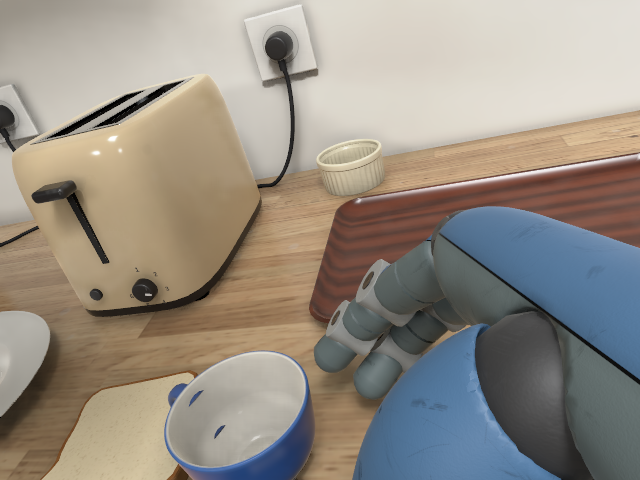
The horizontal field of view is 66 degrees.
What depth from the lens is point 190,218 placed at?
1.617 feet

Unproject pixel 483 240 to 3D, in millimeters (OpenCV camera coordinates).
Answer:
(51, 0, 153)

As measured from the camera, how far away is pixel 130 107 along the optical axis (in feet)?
1.759

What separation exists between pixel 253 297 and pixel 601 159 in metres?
0.400

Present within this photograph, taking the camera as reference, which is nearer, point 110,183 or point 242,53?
point 110,183

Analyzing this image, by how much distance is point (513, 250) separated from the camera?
5.35 inches

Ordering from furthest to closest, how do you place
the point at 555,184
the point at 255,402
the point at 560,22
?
the point at 560,22
the point at 555,184
the point at 255,402

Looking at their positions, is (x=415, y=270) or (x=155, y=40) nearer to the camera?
(x=415, y=270)

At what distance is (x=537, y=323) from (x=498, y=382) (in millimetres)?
16

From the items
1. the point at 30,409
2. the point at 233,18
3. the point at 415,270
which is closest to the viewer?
the point at 415,270

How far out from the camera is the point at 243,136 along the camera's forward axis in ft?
2.496

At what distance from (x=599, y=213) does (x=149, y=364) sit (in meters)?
0.442

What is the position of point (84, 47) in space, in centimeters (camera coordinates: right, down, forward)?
(-35.0, -28.6, 72.7)

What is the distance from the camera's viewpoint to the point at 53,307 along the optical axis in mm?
590

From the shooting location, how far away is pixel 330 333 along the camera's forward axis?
285 millimetres

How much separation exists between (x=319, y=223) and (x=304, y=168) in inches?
7.66

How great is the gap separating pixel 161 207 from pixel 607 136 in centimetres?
53.6

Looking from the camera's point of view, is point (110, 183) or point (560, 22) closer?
point (110, 183)

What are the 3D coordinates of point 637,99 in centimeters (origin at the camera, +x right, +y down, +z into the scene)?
(41.8, -18.5, 64.5)

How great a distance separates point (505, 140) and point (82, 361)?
1.923 feet

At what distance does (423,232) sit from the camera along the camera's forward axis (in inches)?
20.25

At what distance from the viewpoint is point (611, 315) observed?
3.67 inches

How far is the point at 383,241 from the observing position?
519 mm
